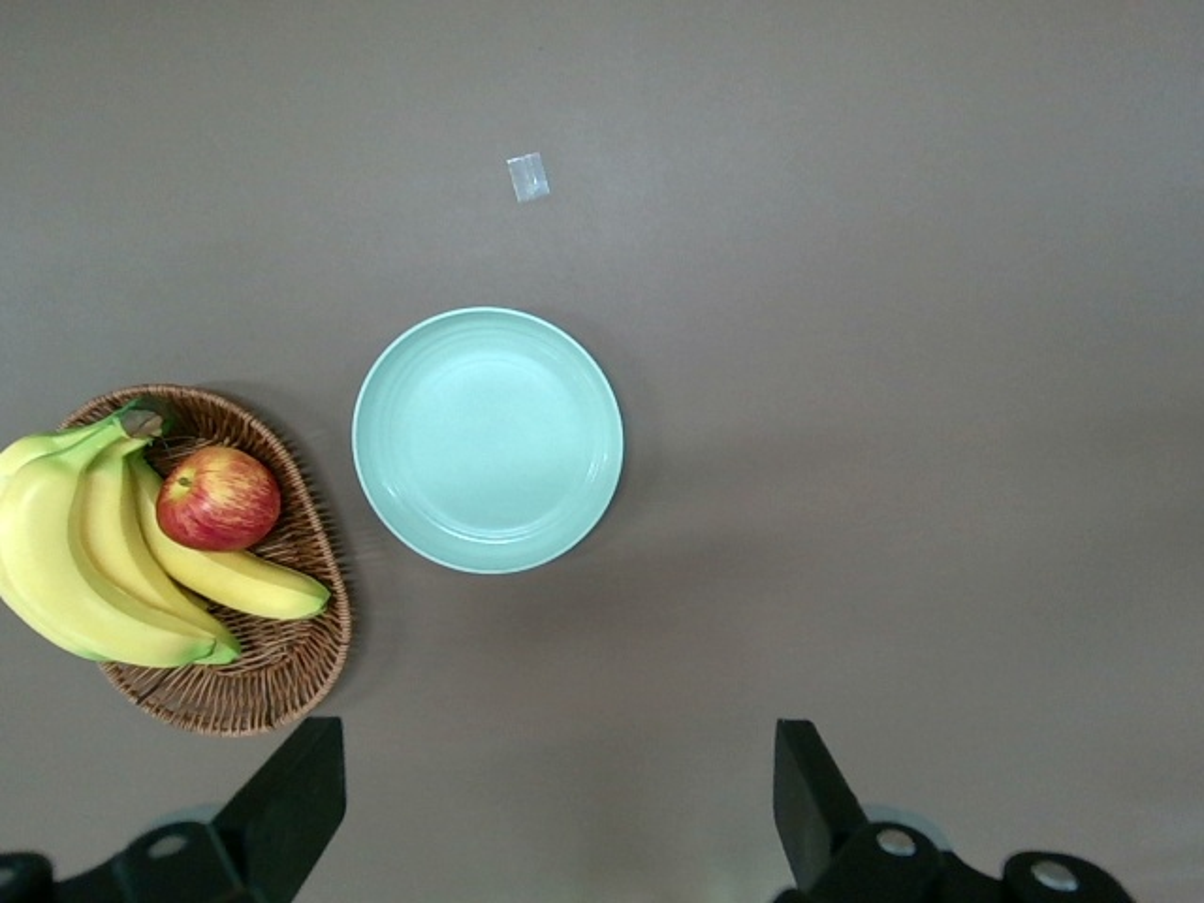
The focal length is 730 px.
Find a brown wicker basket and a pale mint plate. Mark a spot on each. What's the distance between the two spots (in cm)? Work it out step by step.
Brown wicker basket: pixel (290, 663), depth ≈ 57.1 cm
Pale mint plate: pixel (486, 427), depth ≈ 54.4 cm
Gap in the image plane ≈ 24.3 cm
Depth gap = 57.1 − 54.4 = 2.7 cm
Straight-line distance = √(gap in the image plane² + depth gap²) = √(24.3² + 2.7²) = 24.4 cm
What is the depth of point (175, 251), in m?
0.523
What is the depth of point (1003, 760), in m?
0.607
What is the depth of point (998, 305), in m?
0.533
